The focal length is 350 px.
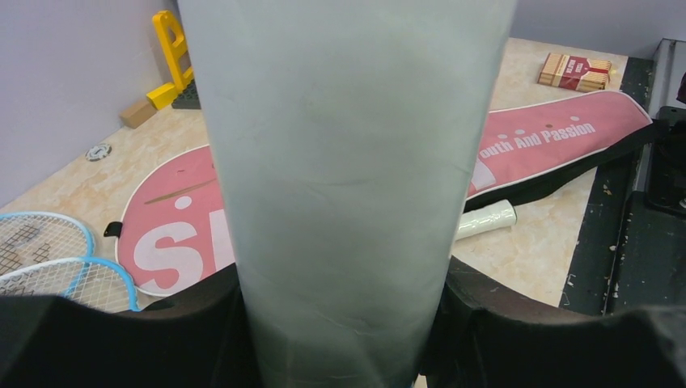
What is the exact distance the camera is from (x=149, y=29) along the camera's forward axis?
0.597 m

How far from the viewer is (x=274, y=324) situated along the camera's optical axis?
0.082 m

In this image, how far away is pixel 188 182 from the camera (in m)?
0.463

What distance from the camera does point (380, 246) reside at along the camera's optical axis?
0.066 meters

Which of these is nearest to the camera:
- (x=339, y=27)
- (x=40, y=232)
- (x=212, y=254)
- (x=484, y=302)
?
(x=339, y=27)

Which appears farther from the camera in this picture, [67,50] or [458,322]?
[67,50]

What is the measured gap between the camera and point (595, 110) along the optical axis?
462 millimetres

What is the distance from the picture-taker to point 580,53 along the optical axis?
622 millimetres

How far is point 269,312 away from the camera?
8.0 cm

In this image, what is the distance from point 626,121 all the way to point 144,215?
0.624m

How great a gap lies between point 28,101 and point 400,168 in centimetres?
65.1

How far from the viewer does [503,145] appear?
1.443ft

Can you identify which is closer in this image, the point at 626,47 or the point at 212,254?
the point at 212,254

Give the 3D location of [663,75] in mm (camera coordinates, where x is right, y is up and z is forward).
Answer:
(491, 185, 539)

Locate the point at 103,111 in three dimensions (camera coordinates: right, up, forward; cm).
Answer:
(-41.3, 14.0, 58.1)

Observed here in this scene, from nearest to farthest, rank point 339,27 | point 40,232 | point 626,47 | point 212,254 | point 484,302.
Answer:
point 339,27
point 484,302
point 212,254
point 40,232
point 626,47

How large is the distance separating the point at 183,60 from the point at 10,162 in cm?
30.8

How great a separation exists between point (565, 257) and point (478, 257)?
0.090 metres

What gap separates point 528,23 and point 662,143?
38.5 cm

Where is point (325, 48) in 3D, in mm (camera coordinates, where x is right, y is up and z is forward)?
(-3, 20, 47)

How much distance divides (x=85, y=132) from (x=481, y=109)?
69.0 centimetres

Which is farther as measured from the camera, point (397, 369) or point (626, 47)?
point (626, 47)

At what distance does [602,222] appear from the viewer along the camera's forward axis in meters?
0.400
